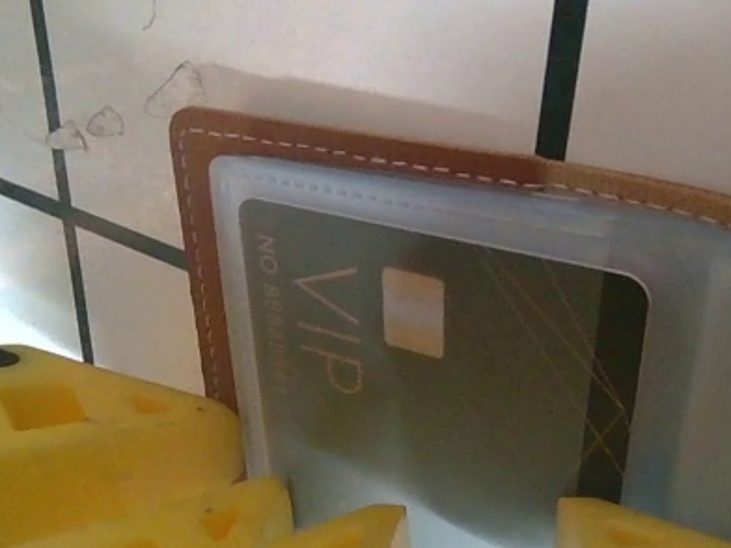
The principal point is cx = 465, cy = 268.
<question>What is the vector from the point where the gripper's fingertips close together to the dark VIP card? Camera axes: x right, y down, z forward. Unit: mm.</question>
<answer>(-2, -22, -3)</answer>
